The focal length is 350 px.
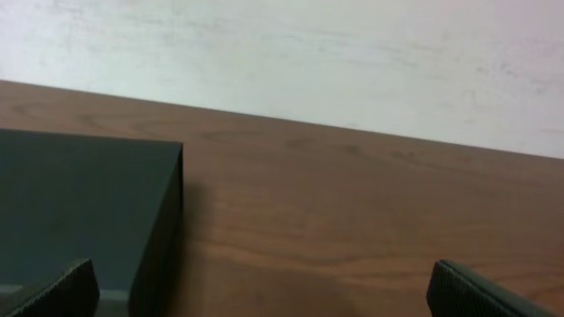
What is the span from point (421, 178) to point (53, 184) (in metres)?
0.45

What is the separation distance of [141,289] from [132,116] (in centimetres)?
40.6

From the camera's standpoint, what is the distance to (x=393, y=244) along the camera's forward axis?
1.232 feet

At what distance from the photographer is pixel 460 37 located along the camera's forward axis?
0.54 m

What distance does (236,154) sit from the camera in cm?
49.6

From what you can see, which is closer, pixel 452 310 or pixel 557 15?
pixel 452 310

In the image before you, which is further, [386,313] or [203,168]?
[203,168]

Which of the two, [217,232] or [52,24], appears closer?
[217,232]

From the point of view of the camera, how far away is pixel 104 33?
1.849 feet

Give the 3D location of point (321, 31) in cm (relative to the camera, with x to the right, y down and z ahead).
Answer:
(6.1, -19.7, 54.8)

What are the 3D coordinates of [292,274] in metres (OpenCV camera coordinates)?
(0.009, 0.106, 0.320)

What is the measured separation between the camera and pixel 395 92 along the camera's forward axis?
23.17 inches

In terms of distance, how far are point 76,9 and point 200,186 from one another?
1.273 ft

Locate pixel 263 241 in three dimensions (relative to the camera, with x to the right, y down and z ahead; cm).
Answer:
(-1.9, 8.4, 35.2)

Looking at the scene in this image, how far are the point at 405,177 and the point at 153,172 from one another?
354 mm

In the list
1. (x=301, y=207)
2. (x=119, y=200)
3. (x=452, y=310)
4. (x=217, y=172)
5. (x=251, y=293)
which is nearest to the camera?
(x=452, y=310)

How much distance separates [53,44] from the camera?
22.73 inches

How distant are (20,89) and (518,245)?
2.569 feet

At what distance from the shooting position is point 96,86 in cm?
60.9

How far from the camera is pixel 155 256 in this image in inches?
9.49

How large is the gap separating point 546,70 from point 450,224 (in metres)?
0.33

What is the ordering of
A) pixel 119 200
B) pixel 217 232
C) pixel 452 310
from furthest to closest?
pixel 217 232 → pixel 119 200 → pixel 452 310

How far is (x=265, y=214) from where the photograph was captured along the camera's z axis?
0.39 metres
